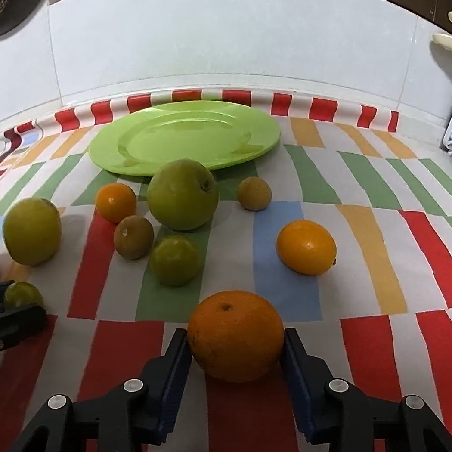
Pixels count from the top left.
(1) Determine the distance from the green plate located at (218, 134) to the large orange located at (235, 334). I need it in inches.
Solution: 10.3
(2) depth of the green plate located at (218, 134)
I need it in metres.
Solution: 0.285
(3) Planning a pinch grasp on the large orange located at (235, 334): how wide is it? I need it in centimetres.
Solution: 3.9
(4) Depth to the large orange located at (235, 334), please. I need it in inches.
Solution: 3.8
